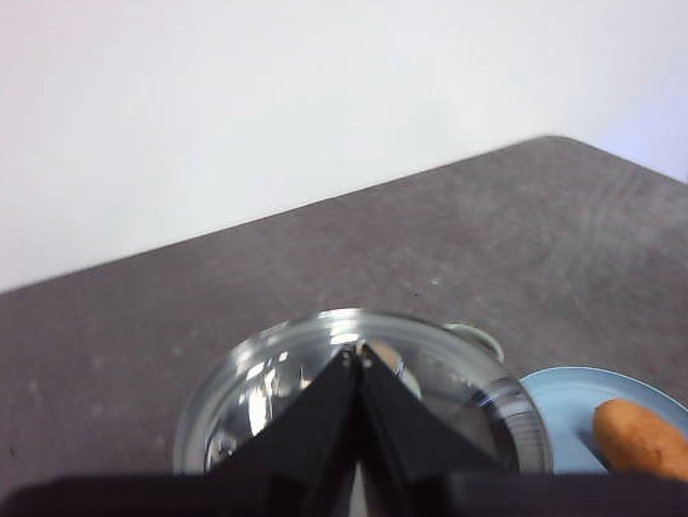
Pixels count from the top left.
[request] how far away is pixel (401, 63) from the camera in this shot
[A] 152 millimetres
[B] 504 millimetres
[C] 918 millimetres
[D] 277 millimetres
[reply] C
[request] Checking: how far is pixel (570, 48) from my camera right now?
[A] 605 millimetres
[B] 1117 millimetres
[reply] B
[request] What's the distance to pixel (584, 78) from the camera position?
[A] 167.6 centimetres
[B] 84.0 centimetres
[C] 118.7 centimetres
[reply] C
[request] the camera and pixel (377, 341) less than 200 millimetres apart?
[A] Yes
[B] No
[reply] B
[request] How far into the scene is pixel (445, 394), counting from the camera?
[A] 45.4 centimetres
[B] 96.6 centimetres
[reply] A
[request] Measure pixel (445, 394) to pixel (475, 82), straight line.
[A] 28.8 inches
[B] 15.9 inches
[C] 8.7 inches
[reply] A
